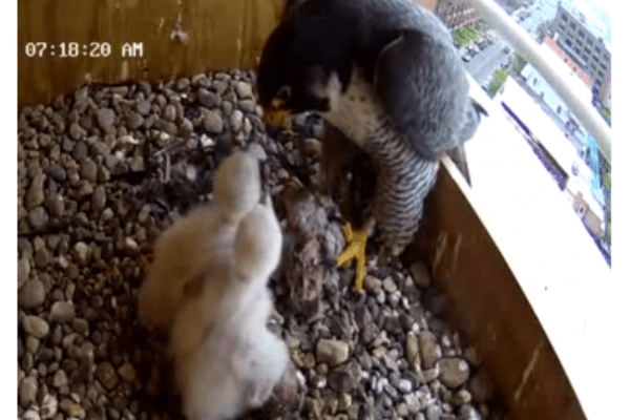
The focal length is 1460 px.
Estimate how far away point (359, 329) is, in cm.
170.5
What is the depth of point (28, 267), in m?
1.687
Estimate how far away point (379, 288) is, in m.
1.719
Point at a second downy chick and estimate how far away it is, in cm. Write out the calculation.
Location: (198, 244)
Endpoints: (146, 323), (255, 160)
Apparent size = sqrt((255 - 146)^2 + (323 - 160)^2) = 196 px
Actual size: about 22.0 cm
Distance from the camera = focal length * actual size / apparent size = 1460 * 22.0 / 196 = 163.9 cm
